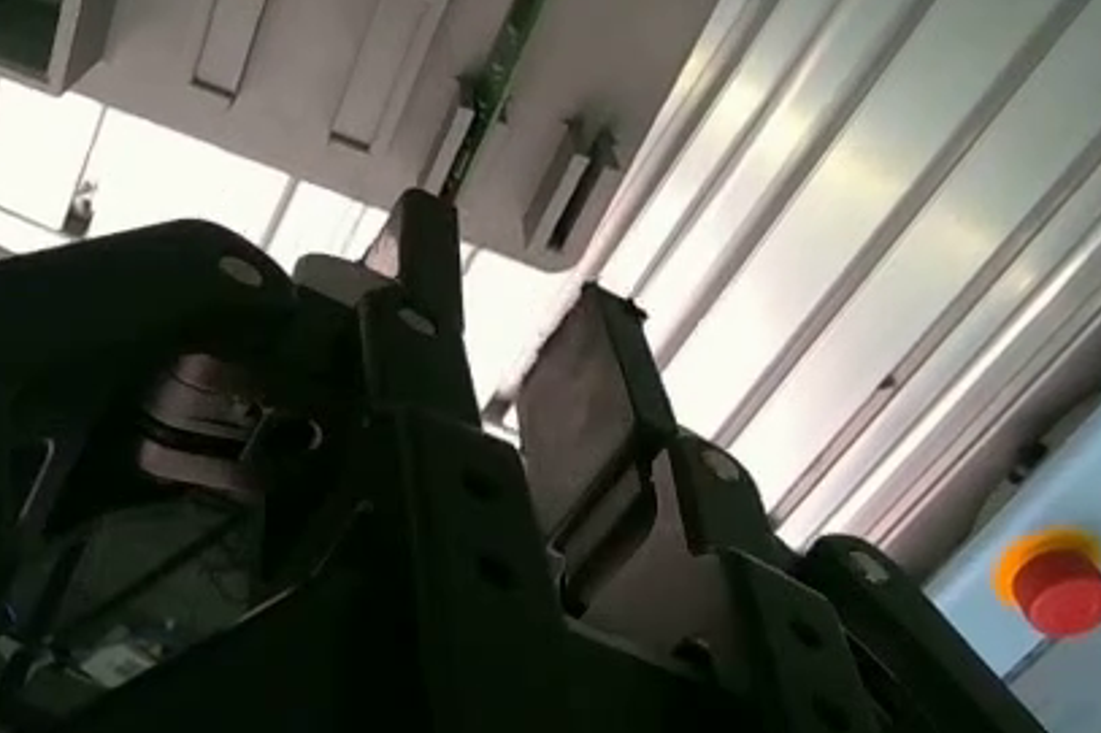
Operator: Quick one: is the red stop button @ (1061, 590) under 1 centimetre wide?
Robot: no
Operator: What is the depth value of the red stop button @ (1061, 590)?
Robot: 35.0 centimetres
